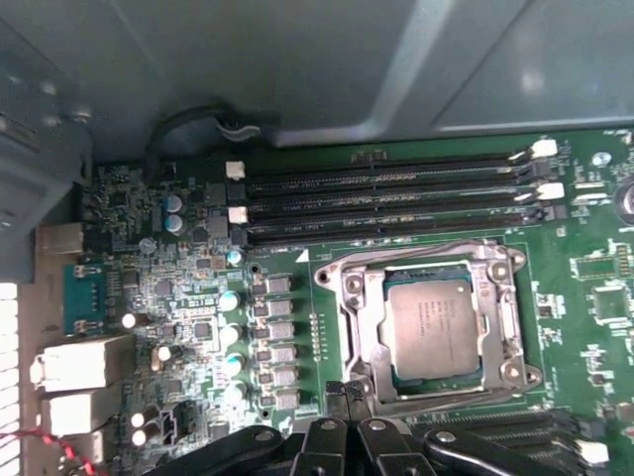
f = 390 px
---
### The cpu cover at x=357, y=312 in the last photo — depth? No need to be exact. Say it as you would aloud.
eighteen centimetres

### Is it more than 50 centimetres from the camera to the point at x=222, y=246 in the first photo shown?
nope

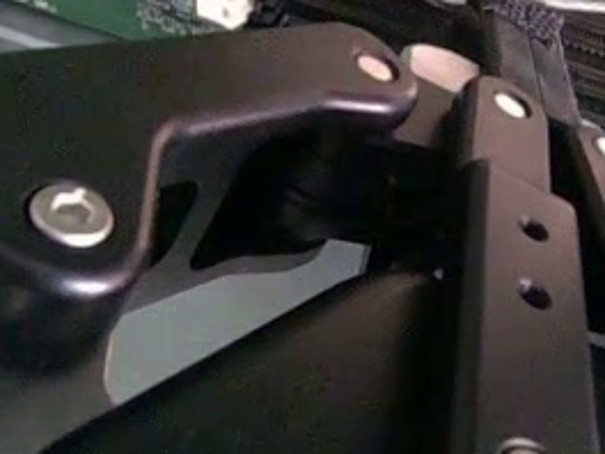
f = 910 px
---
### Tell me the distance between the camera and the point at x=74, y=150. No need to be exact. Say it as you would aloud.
eight centimetres

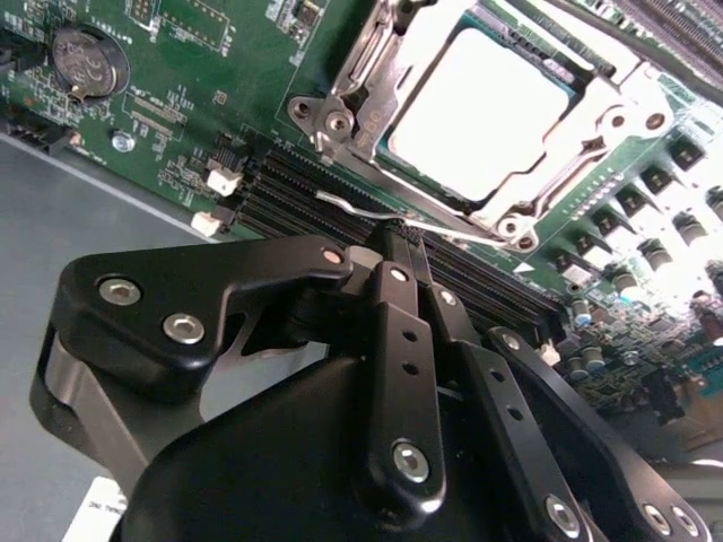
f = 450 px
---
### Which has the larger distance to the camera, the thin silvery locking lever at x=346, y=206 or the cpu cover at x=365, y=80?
the thin silvery locking lever

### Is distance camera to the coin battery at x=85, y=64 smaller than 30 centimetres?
yep

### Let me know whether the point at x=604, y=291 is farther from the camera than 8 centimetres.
yep

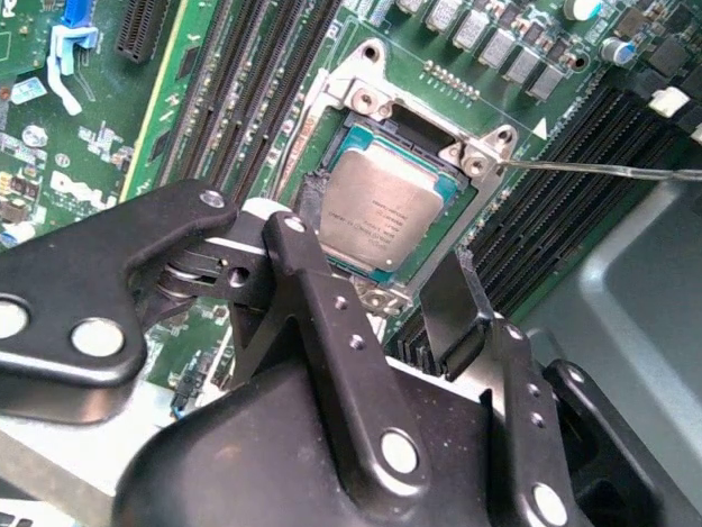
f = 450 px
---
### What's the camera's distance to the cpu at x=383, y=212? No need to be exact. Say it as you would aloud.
seventeen centimetres

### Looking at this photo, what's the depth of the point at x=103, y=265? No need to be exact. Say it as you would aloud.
seven centimetres

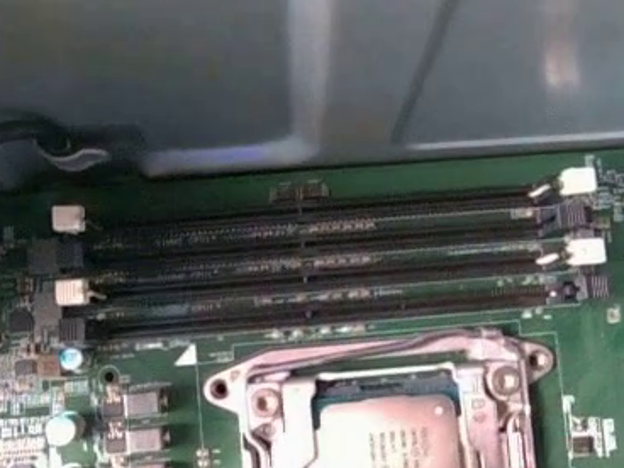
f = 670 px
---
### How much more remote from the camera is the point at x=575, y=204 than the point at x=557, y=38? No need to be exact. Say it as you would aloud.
five centimetres

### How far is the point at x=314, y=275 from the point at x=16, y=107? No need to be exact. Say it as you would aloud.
nine centimetres

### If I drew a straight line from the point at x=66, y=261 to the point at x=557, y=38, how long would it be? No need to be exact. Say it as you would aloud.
thirteen centimetres

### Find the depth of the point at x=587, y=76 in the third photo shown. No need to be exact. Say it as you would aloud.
thirteen centimetres

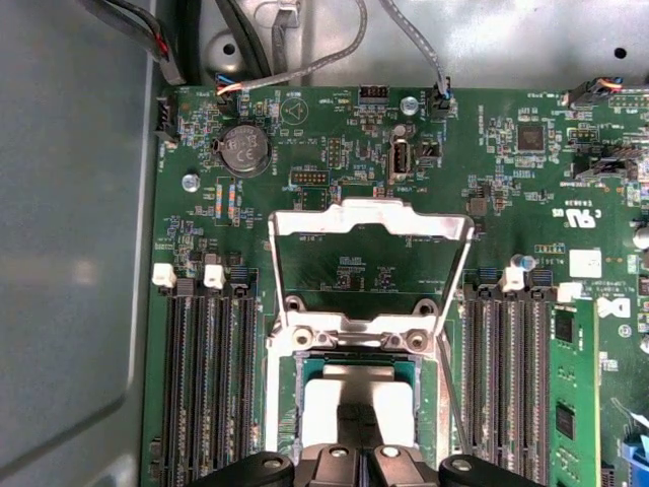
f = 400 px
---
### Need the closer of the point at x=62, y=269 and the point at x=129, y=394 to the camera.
the point at x=62, y=269

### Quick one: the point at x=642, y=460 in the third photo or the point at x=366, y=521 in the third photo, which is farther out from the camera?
the point at x=642, y=460 in the third photo

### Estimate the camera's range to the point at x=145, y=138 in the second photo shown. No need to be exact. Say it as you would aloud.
nine centimetres

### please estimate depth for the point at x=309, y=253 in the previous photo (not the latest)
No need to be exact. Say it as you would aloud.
twenty centimetres

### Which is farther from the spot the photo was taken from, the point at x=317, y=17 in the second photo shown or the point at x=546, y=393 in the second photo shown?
the point at x=317, y=17 in the second photo shown

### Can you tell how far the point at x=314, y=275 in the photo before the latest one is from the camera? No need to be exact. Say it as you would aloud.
twenty centimetres

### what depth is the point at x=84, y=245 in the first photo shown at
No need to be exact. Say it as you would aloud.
sixteen centimetres

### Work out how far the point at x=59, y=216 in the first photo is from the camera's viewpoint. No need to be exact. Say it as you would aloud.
seventeen centimetres

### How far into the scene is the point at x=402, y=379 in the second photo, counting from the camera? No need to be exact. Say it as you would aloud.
eight centimetres

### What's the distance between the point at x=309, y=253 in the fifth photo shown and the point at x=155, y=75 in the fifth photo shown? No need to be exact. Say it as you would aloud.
seven centimetres

